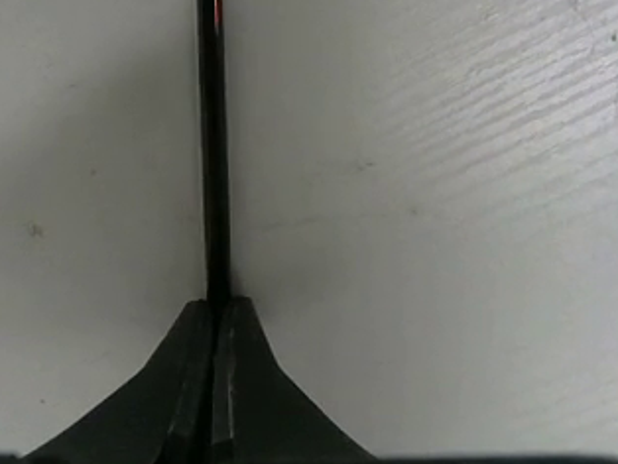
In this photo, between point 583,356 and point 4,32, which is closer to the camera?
point 4,32

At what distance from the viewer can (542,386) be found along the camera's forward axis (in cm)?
15.9

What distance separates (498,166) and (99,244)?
73 millimetres

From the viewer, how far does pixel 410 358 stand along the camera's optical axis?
0.511ft

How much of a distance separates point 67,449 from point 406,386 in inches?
3.68

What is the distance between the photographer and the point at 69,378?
6.35 inches

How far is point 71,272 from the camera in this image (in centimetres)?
14.6

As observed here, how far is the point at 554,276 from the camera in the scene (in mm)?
144

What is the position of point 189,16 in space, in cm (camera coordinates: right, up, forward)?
(-1.9, 3.4, 12.0)

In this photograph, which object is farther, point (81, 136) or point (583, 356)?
point (583, 356)

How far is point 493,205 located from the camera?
137mm

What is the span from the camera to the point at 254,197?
0.137m

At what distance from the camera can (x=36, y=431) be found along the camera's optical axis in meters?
0.170

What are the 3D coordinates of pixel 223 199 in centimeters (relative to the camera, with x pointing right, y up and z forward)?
(-1.5, 0.6, 13.6)

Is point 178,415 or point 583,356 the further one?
point 583,356

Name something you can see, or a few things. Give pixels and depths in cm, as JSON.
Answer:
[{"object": "glossy dark chopstick", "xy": [205, 34], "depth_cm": 12.0}]

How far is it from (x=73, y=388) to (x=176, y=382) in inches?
2.85

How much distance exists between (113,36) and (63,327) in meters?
0.062
